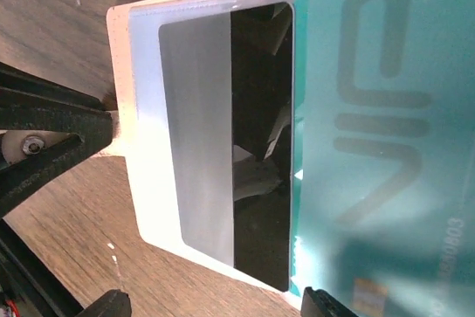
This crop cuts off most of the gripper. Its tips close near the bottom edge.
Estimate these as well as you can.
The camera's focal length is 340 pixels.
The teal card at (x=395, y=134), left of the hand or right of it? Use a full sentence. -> Measured against the claw, the teal card at (x=395, y=134) lies right.
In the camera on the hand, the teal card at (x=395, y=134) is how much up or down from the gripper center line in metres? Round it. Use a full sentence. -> In the gripper frame, the vertical correction needed to align with the teal card at (x=395, y=134) is 0.05 meters up.
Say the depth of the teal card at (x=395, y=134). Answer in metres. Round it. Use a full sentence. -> In camera coordinates, the teal card at (x=395, y=134) has a depth of 0.08 meters.
